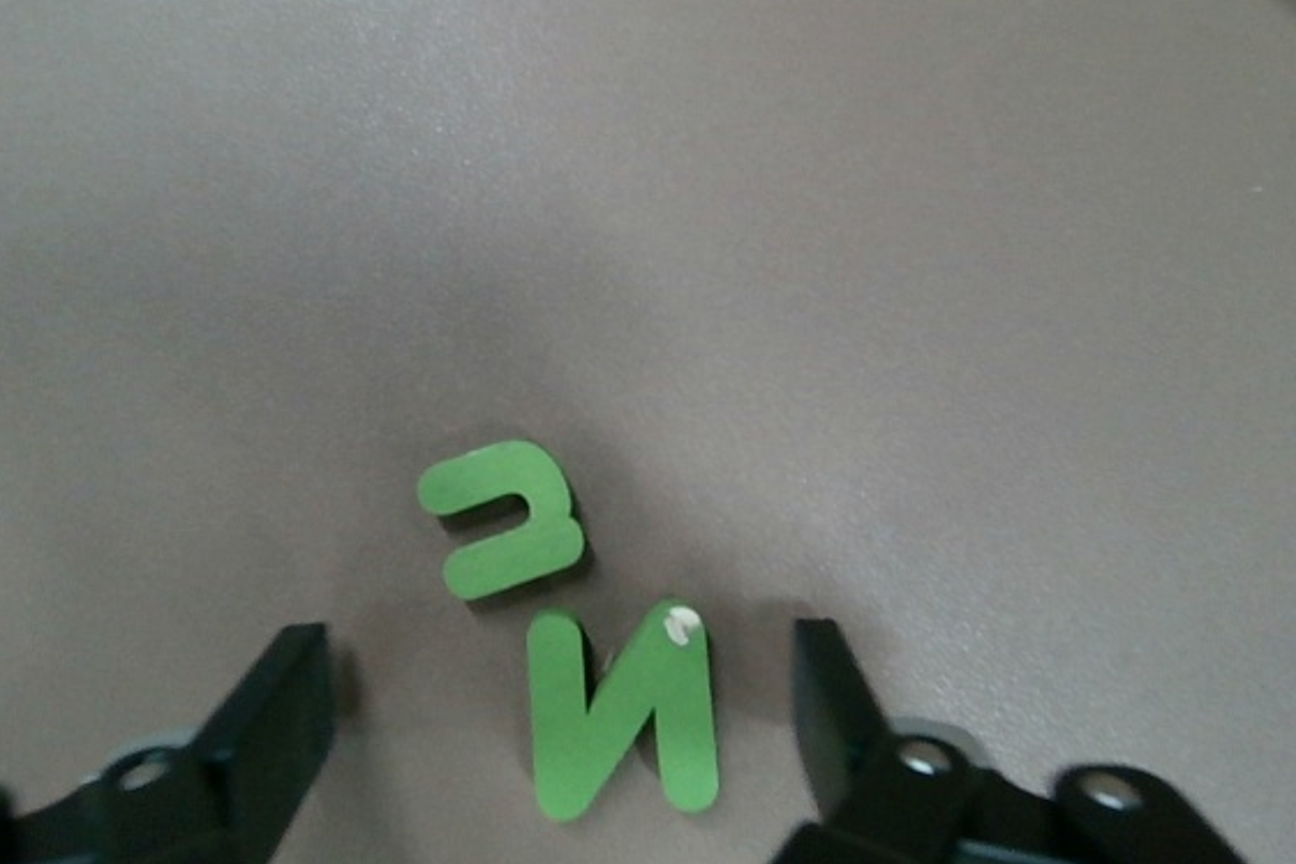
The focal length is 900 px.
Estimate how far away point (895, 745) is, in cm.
11.0
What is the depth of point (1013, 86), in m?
0.172
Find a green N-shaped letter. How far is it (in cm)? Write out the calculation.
Location: (657, 682)
Edge pixels: (533, 715), (713, 705)
Apparent span = sqrt((713 - 533)**2 + (715 - 705)**2) = 180 px
True span ~ 3.0 cm
Distance from the camera = focal length * true span / apparent span = 900 * 3.0 / 180 = 15.0 cm
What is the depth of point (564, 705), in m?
0.148
